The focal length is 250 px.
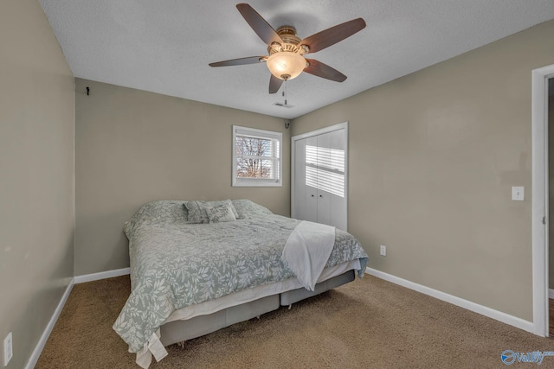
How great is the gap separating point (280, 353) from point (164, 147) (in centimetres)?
302

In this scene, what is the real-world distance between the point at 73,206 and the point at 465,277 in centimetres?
433

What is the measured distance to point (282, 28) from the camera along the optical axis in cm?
201

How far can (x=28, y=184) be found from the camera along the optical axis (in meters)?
1.60

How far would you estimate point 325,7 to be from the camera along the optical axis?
1827mm

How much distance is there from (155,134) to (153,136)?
0.04 m

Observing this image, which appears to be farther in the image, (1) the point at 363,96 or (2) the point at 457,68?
(1) the point at 363,96

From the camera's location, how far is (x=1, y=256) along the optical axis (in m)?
1.24

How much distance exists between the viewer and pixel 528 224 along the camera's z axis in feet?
6.75

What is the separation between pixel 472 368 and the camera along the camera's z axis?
63.4 inches

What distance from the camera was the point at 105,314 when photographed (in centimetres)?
226

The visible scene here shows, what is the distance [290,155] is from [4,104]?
3.92 meters

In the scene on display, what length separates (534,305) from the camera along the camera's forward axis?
2.00 m

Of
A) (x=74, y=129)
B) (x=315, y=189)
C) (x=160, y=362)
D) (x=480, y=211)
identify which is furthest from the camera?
(x=315, y=189)

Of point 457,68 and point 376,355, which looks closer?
point 376,355

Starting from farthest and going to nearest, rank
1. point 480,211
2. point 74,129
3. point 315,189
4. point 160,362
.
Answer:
point 315,189 > point 74,129 > point 480,211 > point 160,362

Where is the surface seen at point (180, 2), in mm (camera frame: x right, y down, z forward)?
(-695, -1316, 1791)

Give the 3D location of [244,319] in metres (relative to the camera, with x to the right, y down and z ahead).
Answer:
(-0.26, 1.07, 1.97)

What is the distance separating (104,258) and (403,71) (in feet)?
14.2

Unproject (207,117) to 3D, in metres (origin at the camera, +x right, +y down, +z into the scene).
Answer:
(-1.11, -1.06, 3.95)

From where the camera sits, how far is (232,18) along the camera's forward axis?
1.96 meters

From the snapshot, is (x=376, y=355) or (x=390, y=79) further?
(x=390, y=79)

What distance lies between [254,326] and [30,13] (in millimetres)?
2783
